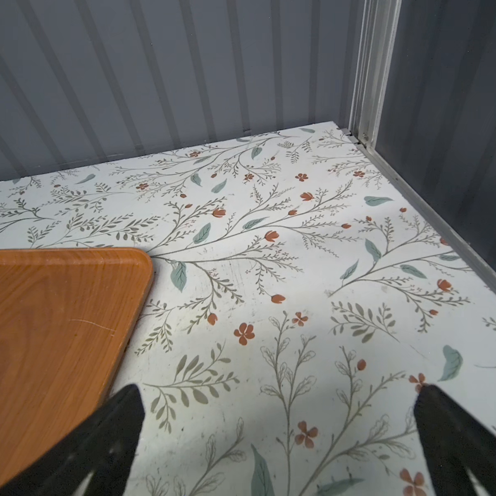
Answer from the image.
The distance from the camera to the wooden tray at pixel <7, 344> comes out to 0.222 meters.
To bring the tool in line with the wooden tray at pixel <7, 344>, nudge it left.
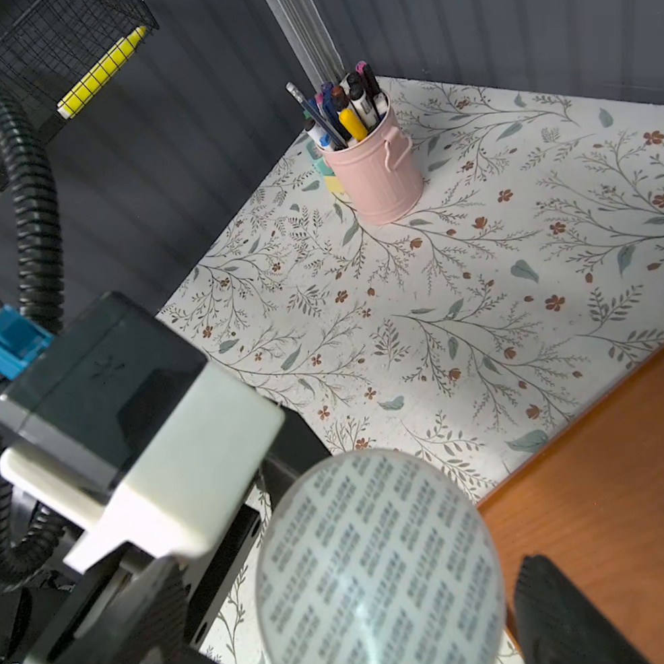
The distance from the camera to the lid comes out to 0.099 meters.
